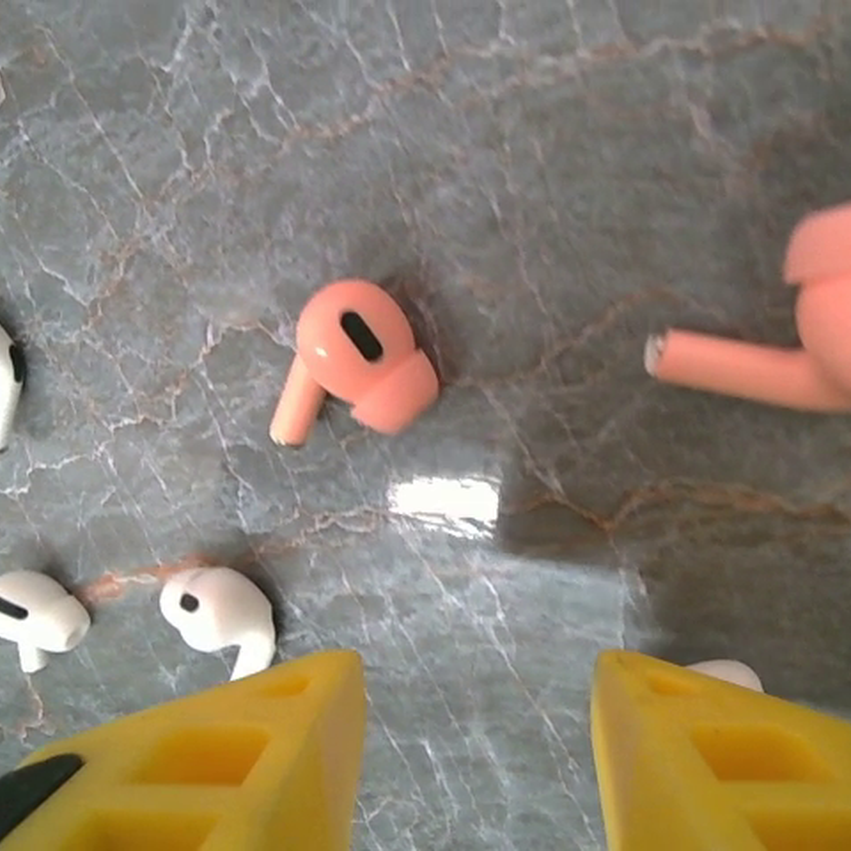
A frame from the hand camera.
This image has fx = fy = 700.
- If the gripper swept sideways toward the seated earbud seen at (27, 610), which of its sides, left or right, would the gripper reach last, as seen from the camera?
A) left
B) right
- A
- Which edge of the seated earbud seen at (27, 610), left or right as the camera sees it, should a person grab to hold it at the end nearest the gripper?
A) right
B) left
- A
